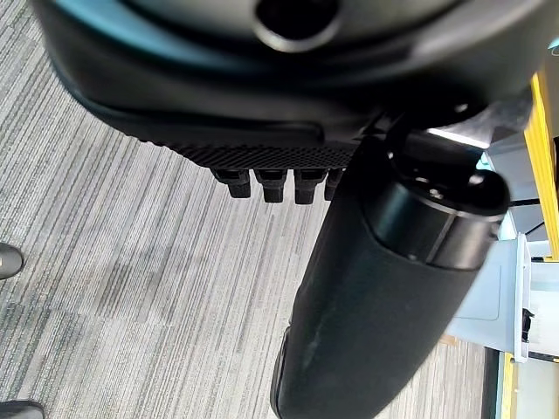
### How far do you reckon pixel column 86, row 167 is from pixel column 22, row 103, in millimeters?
154 mm

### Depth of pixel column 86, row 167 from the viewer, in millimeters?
548 mm

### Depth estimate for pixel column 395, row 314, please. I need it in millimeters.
60 mm

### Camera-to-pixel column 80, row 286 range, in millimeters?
523 mm

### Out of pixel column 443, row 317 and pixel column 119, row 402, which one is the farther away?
pixel column 119, row 402

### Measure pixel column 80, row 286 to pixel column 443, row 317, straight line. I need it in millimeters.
658 mm

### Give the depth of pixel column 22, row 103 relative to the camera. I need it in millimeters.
497 mm

